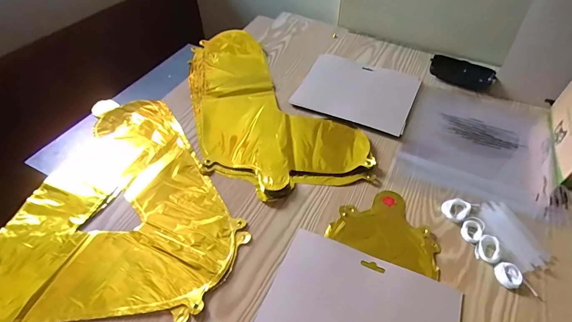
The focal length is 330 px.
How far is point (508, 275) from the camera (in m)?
0.363
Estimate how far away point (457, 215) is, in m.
0.419
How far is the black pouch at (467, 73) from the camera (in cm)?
61.1
